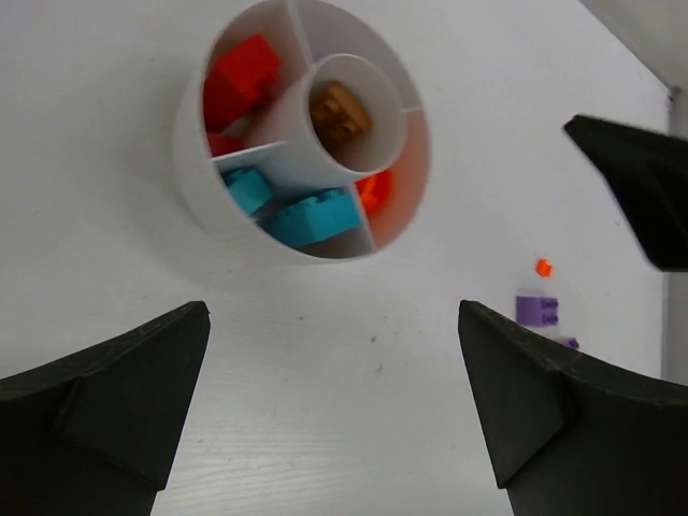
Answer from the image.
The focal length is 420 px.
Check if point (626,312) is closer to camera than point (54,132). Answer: No
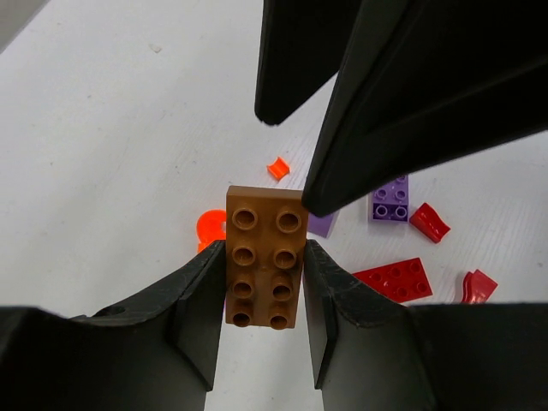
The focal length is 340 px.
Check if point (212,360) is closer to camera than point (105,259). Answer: Yes
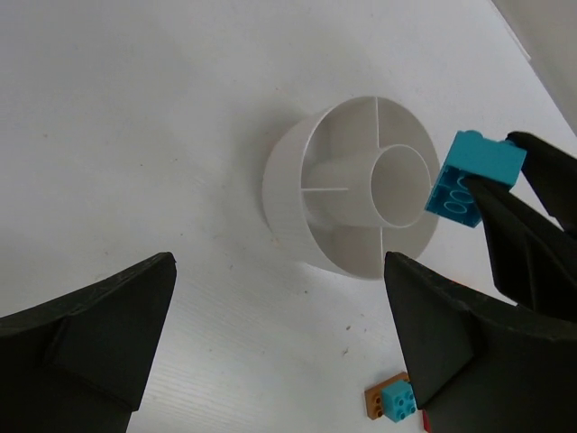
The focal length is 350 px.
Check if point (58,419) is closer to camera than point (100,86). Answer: Yes
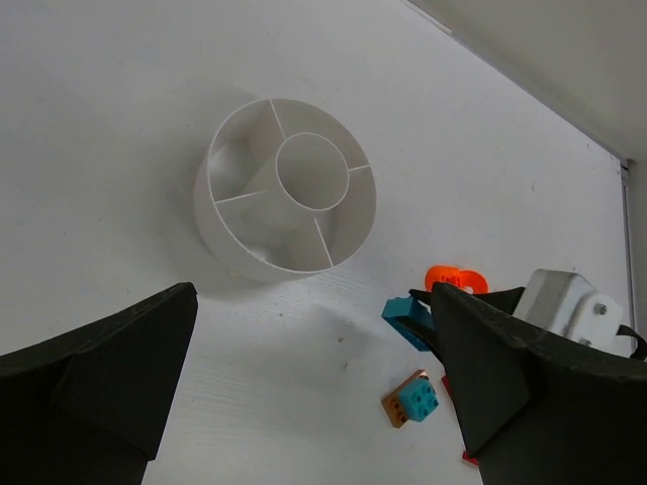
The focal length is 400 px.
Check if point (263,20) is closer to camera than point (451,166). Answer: Yes
